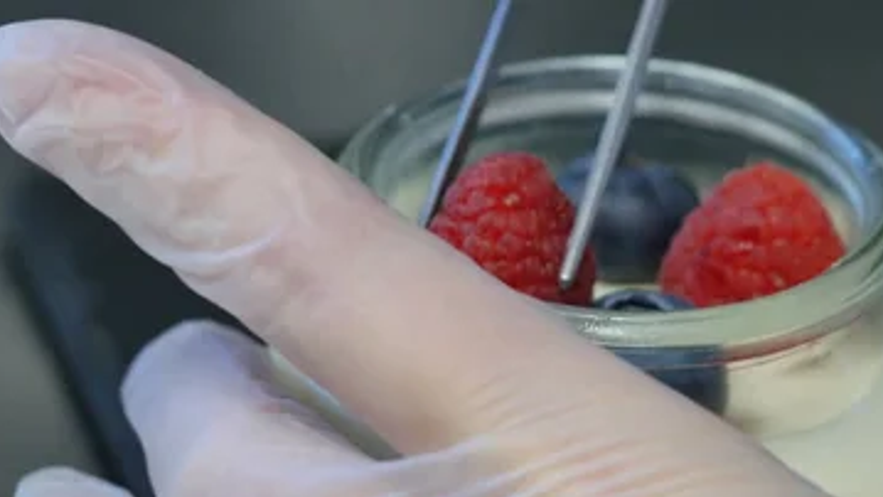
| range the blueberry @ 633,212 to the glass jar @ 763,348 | 3.0 cm |
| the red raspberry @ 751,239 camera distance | 26.7 cm |
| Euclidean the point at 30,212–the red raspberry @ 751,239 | 14.6 cm |
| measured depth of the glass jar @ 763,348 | 25.8 cm |
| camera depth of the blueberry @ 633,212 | 27.8 cm |
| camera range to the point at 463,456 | 23.4 cm |
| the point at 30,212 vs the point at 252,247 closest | the point at 252,247 |
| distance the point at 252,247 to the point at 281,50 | 17.4 cm |
